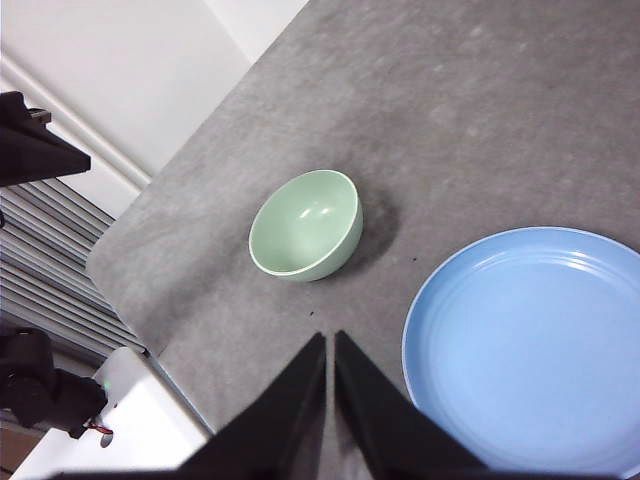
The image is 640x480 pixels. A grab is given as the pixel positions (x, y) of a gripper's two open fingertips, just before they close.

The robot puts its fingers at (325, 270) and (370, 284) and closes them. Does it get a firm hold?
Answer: No

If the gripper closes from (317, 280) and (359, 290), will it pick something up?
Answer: No

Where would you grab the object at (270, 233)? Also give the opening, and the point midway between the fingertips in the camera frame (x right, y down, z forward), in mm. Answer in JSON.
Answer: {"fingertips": [[260, 297], [289, 247]], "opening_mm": 67, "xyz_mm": [-60, 38, 509]}

